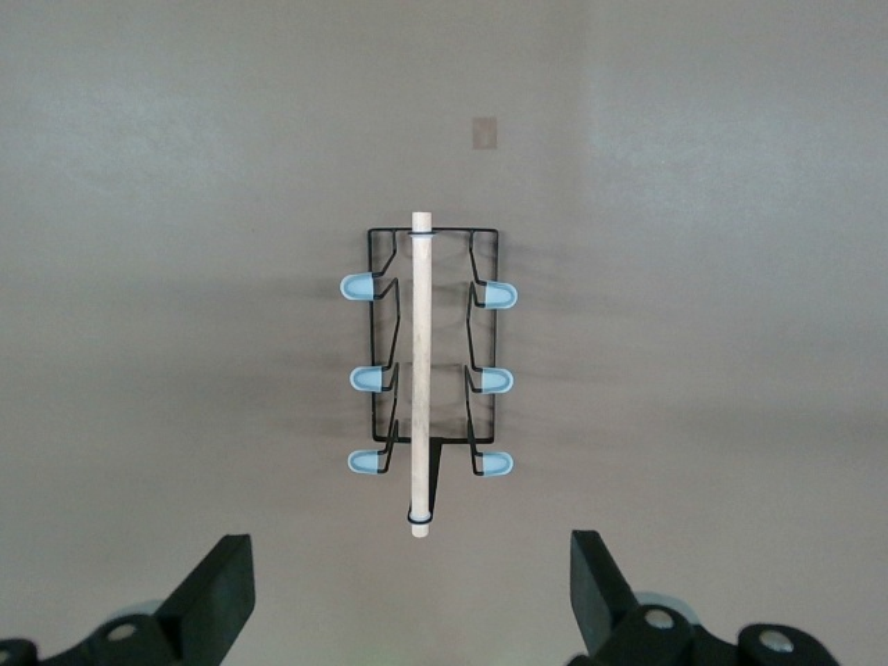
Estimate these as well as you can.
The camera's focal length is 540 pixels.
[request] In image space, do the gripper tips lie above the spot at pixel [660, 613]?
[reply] Yep.
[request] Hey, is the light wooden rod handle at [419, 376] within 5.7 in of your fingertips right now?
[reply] Nope.
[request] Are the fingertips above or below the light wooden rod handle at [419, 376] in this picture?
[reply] Below.
